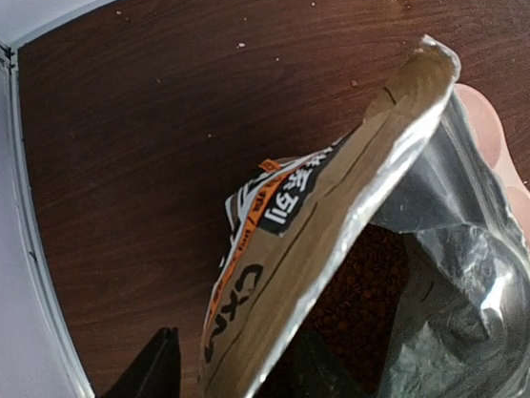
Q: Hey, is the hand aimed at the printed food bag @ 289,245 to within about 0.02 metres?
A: No
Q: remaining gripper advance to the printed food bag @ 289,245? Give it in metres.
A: 0.011 metres
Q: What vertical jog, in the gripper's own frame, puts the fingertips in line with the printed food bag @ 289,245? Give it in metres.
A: 0.032 metres up
